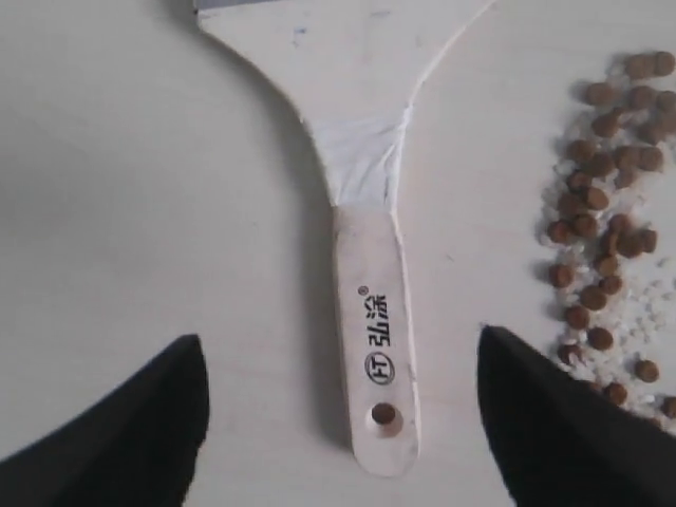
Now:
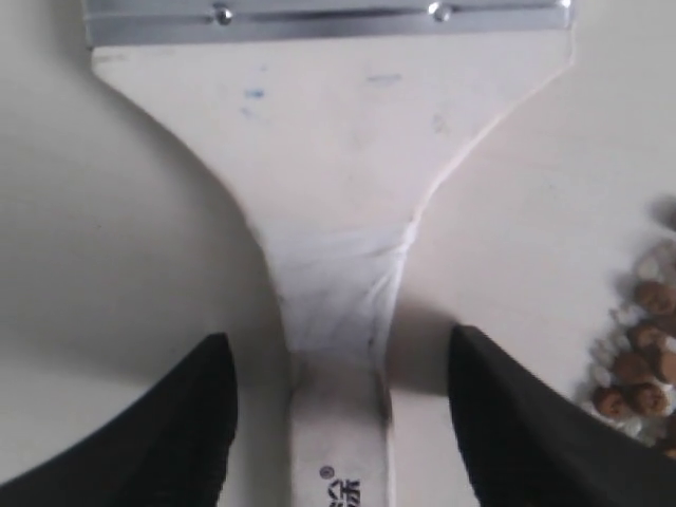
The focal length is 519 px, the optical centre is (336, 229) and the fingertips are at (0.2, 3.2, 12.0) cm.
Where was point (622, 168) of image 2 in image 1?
[549, 65]
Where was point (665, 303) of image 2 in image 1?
[587, 154]
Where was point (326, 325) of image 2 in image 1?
[355, 184]
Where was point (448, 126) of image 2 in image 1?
[423, 40]
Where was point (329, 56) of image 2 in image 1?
[345, 3]
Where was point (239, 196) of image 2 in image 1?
[294, 100]
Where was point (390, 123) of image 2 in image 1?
[386, 43]
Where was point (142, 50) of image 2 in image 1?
[228, 9]
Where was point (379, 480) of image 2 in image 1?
[399, 295]
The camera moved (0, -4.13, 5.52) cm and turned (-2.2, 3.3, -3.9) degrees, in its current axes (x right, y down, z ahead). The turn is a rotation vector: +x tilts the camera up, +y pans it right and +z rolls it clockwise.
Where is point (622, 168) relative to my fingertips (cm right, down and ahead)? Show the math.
Match in image 1: (549, 65)
Lens distortion: small
Without the rotation = (549, 65) rotated by (2.2, -3.3, 3.9) degrees = (528, 61)
Disparity in y = 61 - 168 = -107 px
Pixels from centre = 61 - 229 = -168 px
Depth = (focal length * move down - pixels from centre * move ahead) / disparity = (519 * (-4.13) - (-168) * 5.52) / (-107) = (-2143.47 - (-927.36)) / (-107) = -1216.11 / (-107) = 11.4 cm
Right of the camera = (x - centre x) * depth / focal length = (622 - 336) * 11.4 / 519 = 6.3 cm
Down from the camera = (y - centre y) * depth / focal length = (168 - 229) * 11.4 / 519 = -1.3 cm
From the fingertips = (right, down, depth) - fingertips = (6.3, -1.3, 11.4) - (0.2, 3.2, 12.0) = (6.1, -4.5, -0.6) cm
Between the fingers? no
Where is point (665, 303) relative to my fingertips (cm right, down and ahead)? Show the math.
Match in image 1: (587, 154)
Lens distortion: small
Without the rotation = (587, 154) rotated by (2.2, -3.3, 3.9) degrees = (557, 152)
Disparity in y = 152 - 303 = -151 px
Pixels from centre = 152 - 229 = -77 px
Depth = (focal length * move down - pixels from centre * move ahead) / disparity = (519 * (-4.13) - (-77) * 5.52) / (-151) = (-2143.47 - (-425.04)) / (-151) = -1718.43 / (-151) = 11.4 cm
Right of the camera = (x - centre x) * depth / focal length = (665 - 336) * 11.4 / 519 = 7.2 cm
Down from the camera = (y - centre y) * depth / focal length = (303 - 229) * 11.4 / 519 = 1.6 cm
From the fingertips = (right, down, depth) - fingertips = (7.2, 1.6, 11.4) - (0.2, 3.2, 12.0) = (7.0, -1.6, -0.6) cm
Between the fingers? no
